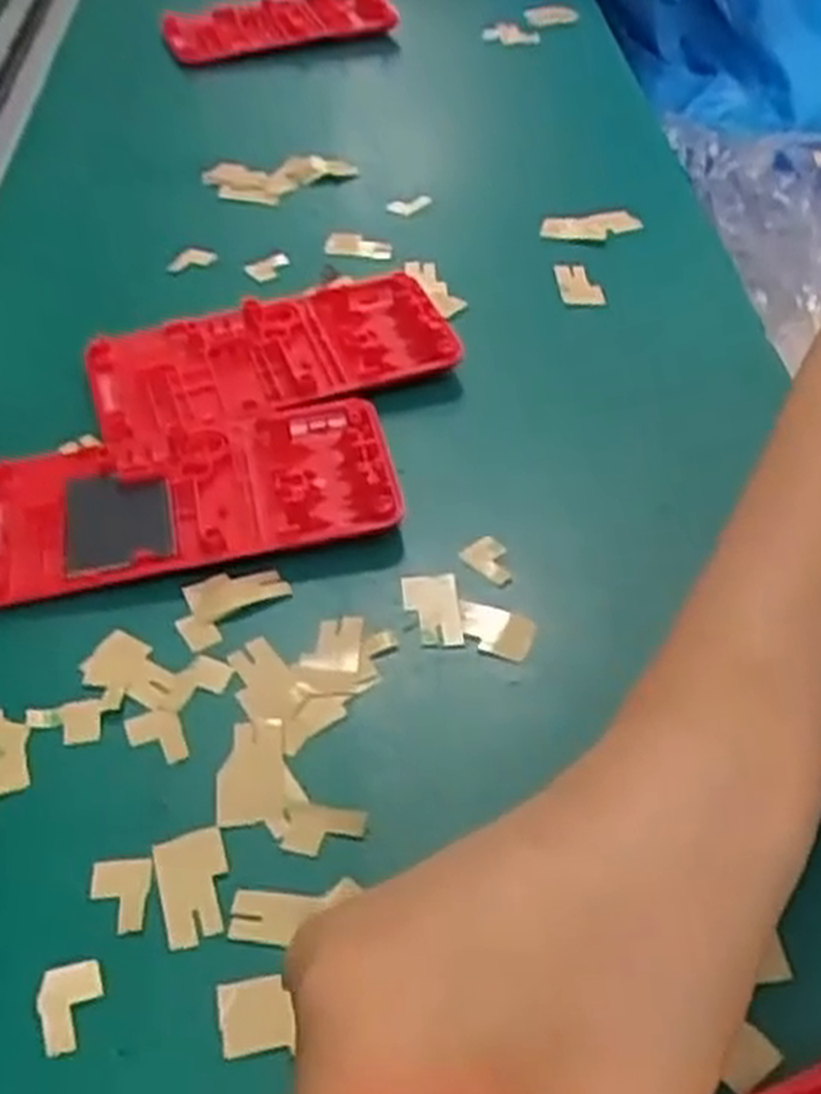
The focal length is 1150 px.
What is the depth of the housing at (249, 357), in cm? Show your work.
Edges: (89, 390), (447, 319)
Real span ≈ 12.7 cm
Span in the image = √((447 - 89)² + (390 - 319)²) = 365 px
Distance from the camera = focal length · real span / span in the image = 1150 · 12.7 / 365 = 40.0 cm
